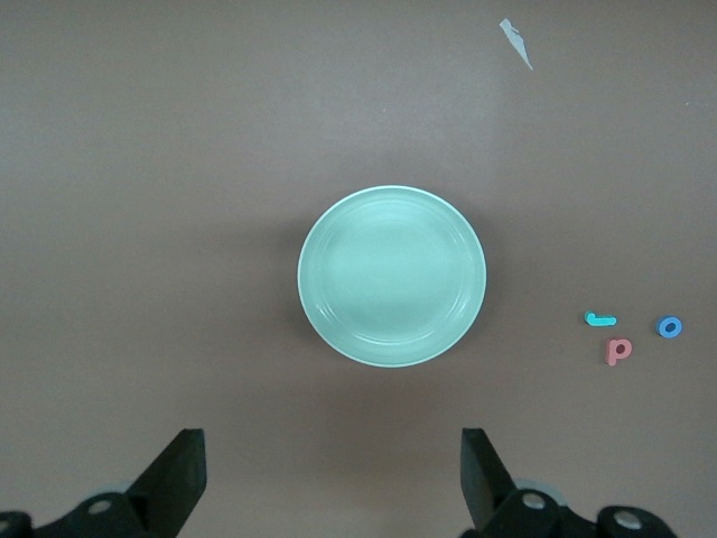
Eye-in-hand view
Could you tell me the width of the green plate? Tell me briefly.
About 196mm across.

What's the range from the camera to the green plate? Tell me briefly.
Somewhere near 475mm.

